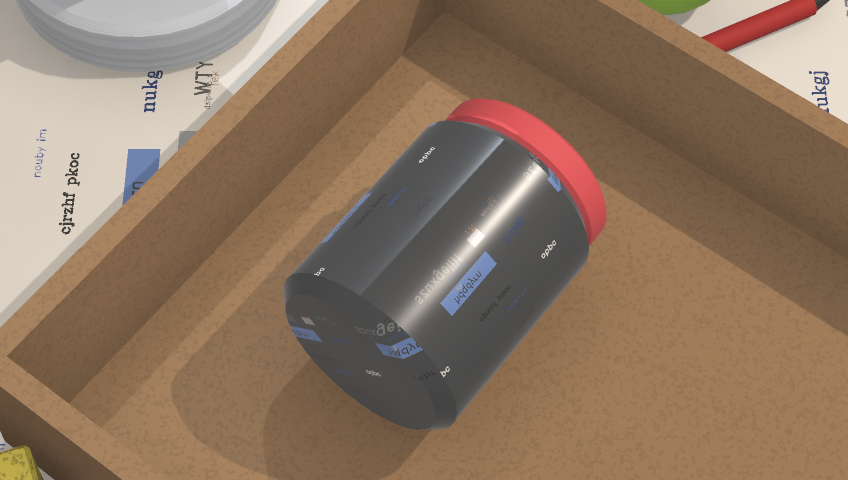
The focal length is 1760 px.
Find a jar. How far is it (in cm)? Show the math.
Position in the image: (446, 263)
Opposite edges: (339, 386), (556, 133)
Size in the image = sqrt((556 - 339)**2 + (386 - 133)**2) = 333 px
True size ~ 13.8 cm
Distance from the camera = focal length * true size / size in the image = 1760 * 13.8 / 333 = 72.9 cm
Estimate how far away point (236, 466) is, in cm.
72.3
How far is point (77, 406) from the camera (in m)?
0.736
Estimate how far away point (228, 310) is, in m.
0.760
